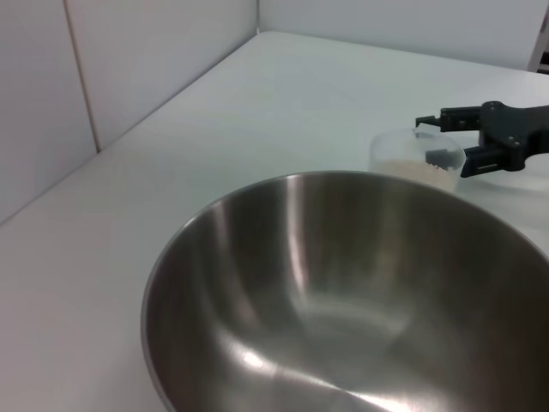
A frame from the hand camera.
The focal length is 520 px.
Prompt: What's the spatial distance between pixel (524,195) and the bowl at (343,292)?
Response: approximately 0.221 m

Prompt: Find the distance between the bowl at (343,292) and the camera.
Response: approximately 0.365 m

Prompt: Along the viewing direction, how far away is pixel (82,358)?
Response: approximately 0.340 m

Prompt: Which one is closer up, pixel (50,23) or pixel (489,226)?
Response: pixel (489,226)

Prompt: depth of pixel (117,245)
Response: approximately 0.422 m

Prompt: Would you say pixel (91,144) sits under 0.24 m away from the camera? Yes or no?
Response: no

Prompt: Pixel (524,195) is how far from the camera?
Response: approximately 0.475 m

Prompt: Depth of pixel (510,285) from the viewer?
Response: approximately 0.309 m

